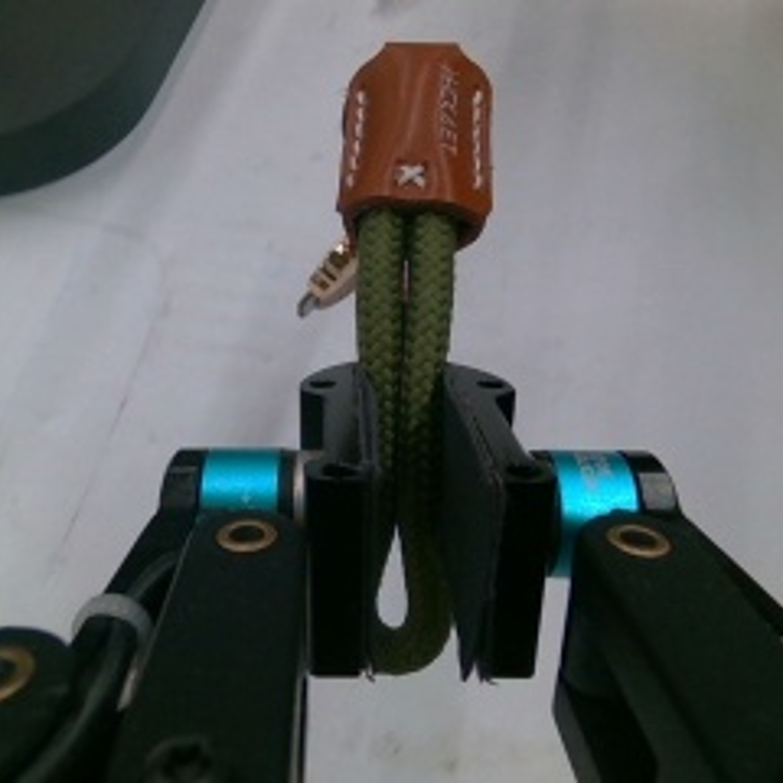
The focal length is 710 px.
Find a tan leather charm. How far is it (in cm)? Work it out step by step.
Pixel: (415, 112)
Edges: (345, 137), (488, 147)
Apparent size = sqrt((488 - 345)^2 + (147 - 137)^2) = 143 px
Physical size ≈ 2.0 cm
Depth = focal length * physical size / apparent size = 710 * 2.0 / 143 = 9.9 cm
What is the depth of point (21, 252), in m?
0.264
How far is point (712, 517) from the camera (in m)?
0.223
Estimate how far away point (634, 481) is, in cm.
7.5
